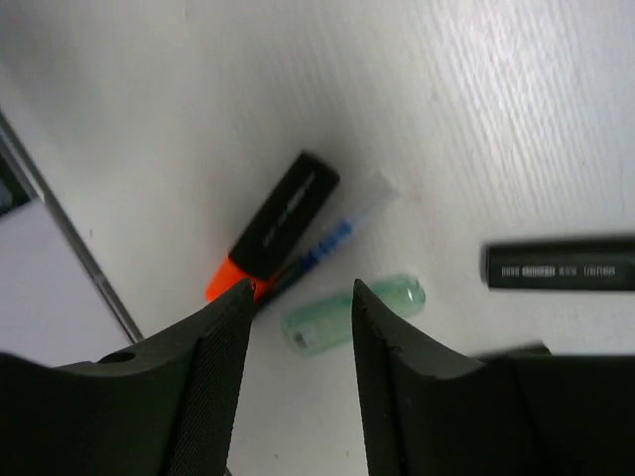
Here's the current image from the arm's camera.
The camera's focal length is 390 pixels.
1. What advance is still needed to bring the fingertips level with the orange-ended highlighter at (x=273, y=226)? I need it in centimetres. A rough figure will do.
5 cm
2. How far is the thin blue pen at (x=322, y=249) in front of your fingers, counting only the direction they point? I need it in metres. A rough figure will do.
0.05 m
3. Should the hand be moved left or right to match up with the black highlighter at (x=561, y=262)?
Right
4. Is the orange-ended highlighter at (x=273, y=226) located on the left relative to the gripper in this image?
Yes
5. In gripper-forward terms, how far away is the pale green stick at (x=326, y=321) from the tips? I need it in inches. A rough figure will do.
1 in
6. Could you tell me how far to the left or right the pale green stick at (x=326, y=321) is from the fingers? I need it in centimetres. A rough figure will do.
Right 1 cm
